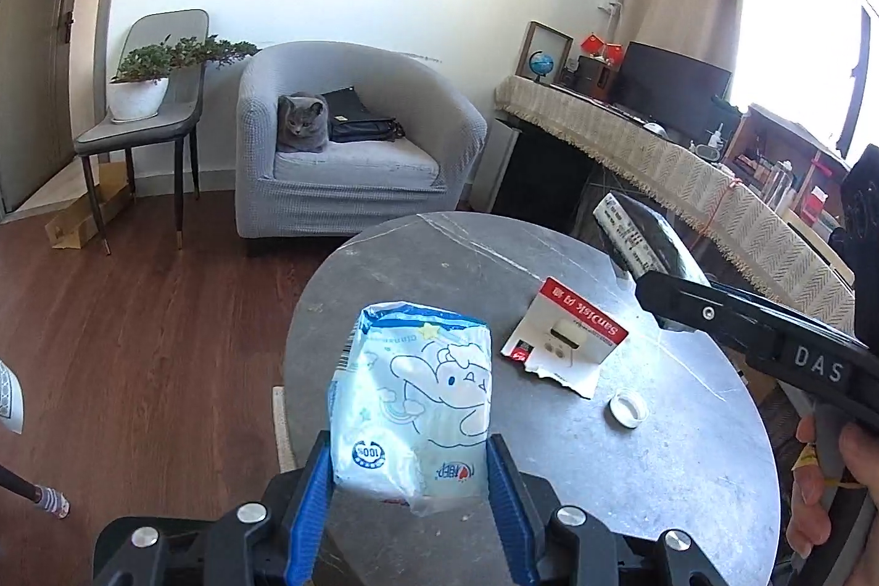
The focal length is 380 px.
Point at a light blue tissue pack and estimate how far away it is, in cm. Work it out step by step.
Position in the image: (412, 406)
Endpoints: (327, 404), (489, 410)
Size in the image = sqrt((489 - 327)**2 + (410 - 404)**2) = 162 px
True size ~ 5.4 cm
Distance from the camera = focal length * true size / size in the image = 380 * 5.4 / 162 = 12.7 cm
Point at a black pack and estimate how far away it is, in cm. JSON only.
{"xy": [639, 240], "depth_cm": 14.9}
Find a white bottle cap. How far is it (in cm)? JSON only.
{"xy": [629, 408], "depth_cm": 24.5}
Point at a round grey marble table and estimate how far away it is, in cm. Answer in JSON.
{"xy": [658, 491], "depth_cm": 19.9}
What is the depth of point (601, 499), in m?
0.19
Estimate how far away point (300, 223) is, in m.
1.02
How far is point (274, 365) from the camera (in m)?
0.85
